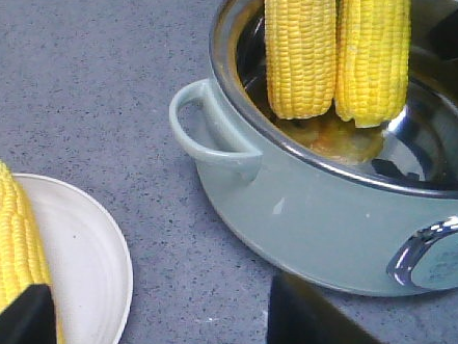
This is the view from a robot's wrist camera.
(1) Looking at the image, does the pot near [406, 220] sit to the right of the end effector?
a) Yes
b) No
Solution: a) Yes
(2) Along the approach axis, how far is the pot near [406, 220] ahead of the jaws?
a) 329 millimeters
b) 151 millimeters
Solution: b) 151 millimeters
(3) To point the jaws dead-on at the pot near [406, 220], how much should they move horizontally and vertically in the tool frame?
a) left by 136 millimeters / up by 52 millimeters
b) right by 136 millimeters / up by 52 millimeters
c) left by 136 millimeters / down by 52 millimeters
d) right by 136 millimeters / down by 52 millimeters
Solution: d) right by 136 millimeters / down by 52 millimeters
